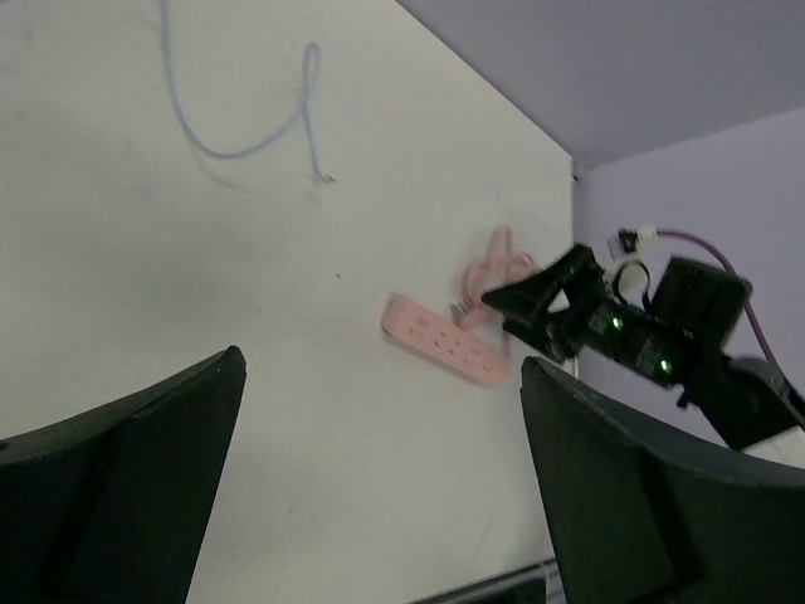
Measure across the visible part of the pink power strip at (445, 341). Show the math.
Real size: about 5.2 cm
Endpoints: (435, 360), (455, 325)
Size in the image = sqrt((455 - 435)^2 + (360 - 325)^2) = 40 px
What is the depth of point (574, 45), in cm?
65.4
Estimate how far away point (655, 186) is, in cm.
88.9
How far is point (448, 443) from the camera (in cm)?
59.9
